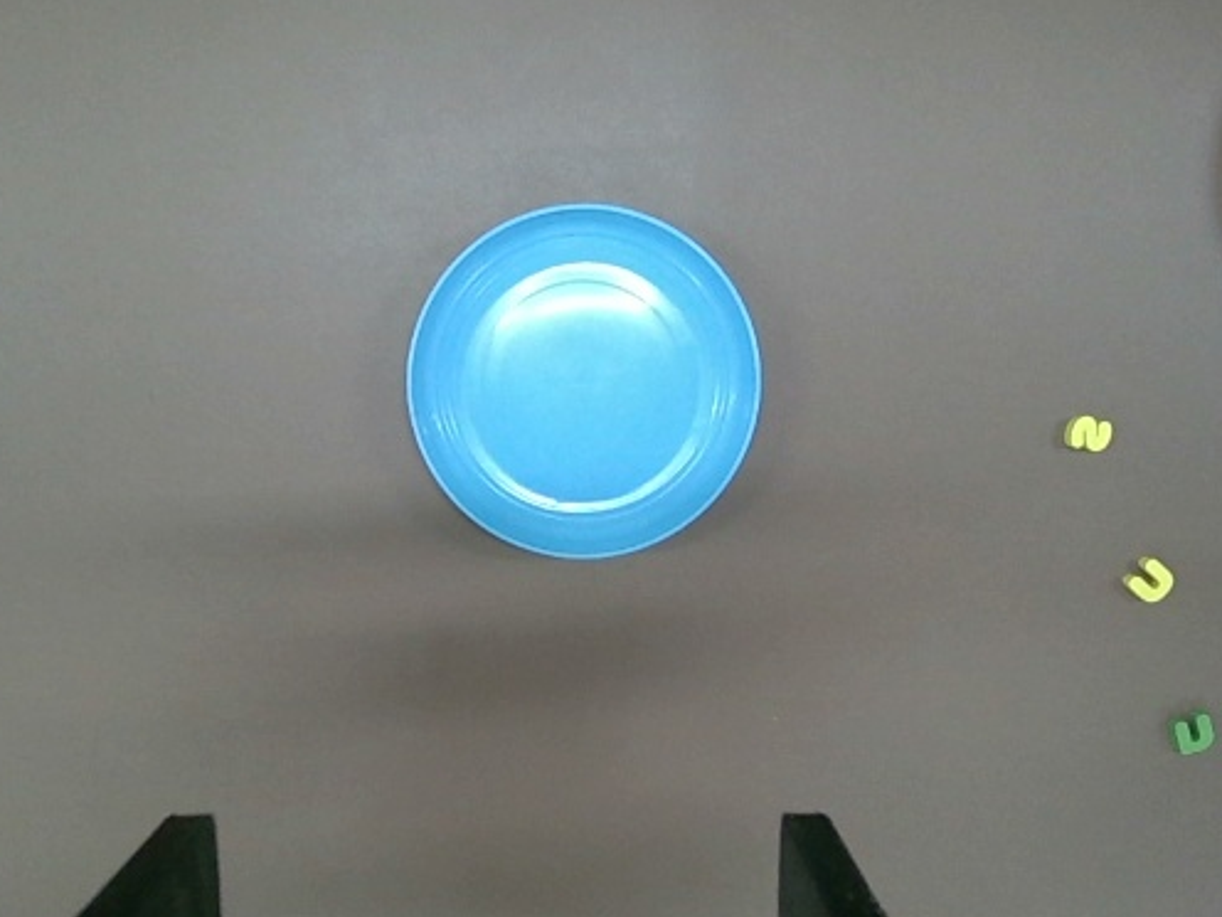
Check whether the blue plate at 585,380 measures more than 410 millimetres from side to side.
No.
